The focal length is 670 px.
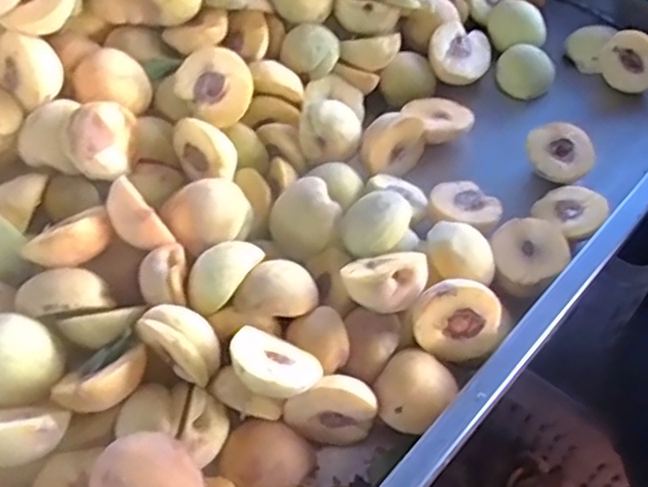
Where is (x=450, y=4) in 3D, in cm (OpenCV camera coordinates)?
(13.7, -25.5, 71.1)

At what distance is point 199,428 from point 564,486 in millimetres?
451

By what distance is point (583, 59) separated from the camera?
69.7 cm

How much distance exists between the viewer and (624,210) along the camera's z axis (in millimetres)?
516

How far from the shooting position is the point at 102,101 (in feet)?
1.942

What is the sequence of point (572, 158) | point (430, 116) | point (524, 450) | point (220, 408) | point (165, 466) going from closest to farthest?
point (165, 466), point (220, 408), point (572, 158), point (430, 116), point (524, 450)

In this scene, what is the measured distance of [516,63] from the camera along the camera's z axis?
2.243 ft

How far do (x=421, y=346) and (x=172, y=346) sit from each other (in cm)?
16.7

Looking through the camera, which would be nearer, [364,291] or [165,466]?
[165,466]

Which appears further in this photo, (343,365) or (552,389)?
(552,389)

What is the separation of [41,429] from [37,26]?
31.5cm

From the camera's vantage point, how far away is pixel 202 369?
0.463 m

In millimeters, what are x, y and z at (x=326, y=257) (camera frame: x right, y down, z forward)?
(5, 11, 531)

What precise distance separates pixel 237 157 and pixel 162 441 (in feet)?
0.800

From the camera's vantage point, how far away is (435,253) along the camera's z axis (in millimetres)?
507

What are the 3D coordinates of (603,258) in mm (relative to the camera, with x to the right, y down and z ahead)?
(220, 11, 498)

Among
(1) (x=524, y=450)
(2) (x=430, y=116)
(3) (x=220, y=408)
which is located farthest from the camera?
(1) (x=524, y=450)

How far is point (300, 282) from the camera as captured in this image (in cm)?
50.6

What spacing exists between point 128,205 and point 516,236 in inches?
11.59

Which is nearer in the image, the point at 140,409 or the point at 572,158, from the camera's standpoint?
the point at 140,409

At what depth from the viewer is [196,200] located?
537 millimetres

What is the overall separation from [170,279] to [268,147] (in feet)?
0.559

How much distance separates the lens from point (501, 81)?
2.262 feet
